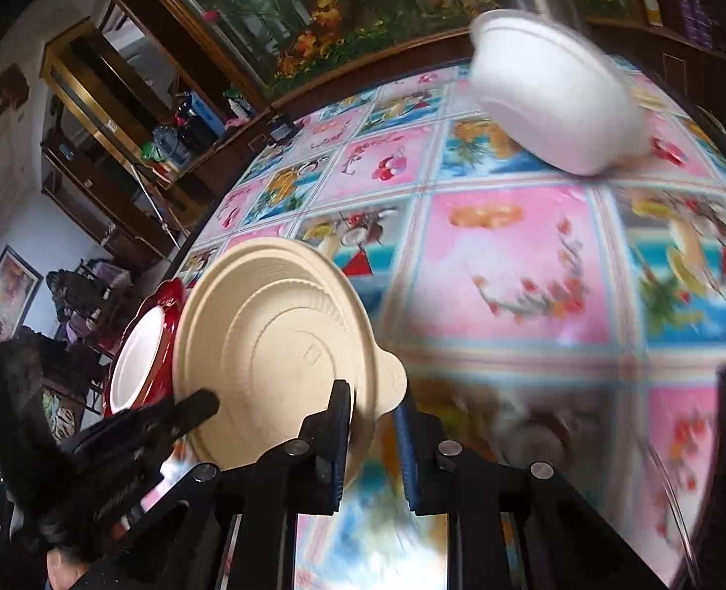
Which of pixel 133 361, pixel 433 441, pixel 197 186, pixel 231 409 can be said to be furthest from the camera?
pixel 197 186

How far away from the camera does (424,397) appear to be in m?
0.156

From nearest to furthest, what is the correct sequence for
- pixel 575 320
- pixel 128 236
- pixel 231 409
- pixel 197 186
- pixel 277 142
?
pixel 575 320 → pixel 231 409 → pixel 277 142 → pixel 197 186 → pixel 128 236

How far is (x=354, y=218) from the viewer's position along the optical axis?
27.8cm

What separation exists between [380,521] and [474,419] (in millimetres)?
73

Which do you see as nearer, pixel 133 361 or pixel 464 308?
pixel 464 308

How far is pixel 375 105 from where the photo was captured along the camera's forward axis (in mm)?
460

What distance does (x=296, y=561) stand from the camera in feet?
0.408

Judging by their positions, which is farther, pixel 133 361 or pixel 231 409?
pixel 133 361

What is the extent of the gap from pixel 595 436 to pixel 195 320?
0.767ft

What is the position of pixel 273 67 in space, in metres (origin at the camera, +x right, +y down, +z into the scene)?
(-0.453, -1.154, 1.169)

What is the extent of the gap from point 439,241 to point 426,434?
0.516ft

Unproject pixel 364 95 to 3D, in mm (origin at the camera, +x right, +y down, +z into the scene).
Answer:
(2, -406, 520)

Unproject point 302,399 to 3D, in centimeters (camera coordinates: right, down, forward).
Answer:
(-3.4, 5.7, 15.9)

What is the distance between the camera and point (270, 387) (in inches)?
6.74

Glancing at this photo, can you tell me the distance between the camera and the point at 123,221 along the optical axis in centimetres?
275.6

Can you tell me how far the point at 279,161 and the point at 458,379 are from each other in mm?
505

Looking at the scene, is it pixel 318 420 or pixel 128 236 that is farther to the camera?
pixel 128 236

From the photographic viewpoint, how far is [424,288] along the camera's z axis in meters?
0.197

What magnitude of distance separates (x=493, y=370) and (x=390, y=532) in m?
0.102

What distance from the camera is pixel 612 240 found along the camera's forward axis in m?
0.144

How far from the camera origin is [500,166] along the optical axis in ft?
0.748

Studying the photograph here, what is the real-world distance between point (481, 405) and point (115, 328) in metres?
3.673
